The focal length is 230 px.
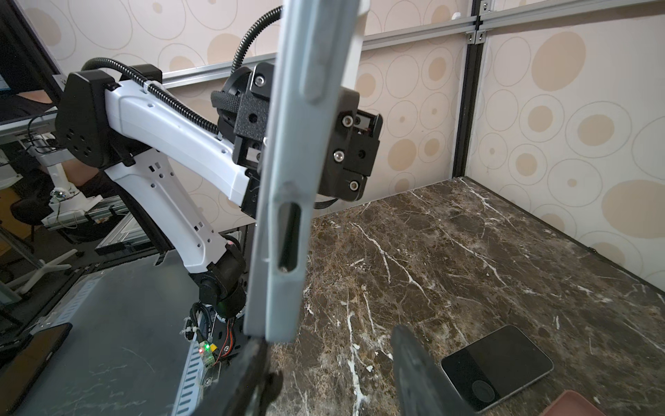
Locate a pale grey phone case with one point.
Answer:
[299,162]

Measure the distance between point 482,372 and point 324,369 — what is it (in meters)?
0.240

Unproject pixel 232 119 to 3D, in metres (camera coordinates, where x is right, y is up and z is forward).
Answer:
(-0.099, 0.080, 0.229)

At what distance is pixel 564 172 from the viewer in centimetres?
53.9

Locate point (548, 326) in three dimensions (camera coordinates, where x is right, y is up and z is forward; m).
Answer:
(0.360, -0.187, 0.387)

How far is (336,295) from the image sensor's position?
49.9 centimetres

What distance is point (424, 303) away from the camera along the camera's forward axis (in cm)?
45.2

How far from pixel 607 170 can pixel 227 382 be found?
0.713m

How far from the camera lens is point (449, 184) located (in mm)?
774

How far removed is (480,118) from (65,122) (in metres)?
0.911

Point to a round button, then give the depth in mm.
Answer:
(484,391), 325 mm

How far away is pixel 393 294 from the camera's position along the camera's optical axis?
1.572ft

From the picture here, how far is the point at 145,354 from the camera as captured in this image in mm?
454

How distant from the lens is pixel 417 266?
529mm

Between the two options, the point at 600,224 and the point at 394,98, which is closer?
the point at 600,224

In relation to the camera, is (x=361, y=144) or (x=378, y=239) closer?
(x=361, y=144)

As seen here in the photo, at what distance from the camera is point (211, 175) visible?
0.899 feet

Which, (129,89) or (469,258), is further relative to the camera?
(469,258)

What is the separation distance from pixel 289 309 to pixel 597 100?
0.695 meters
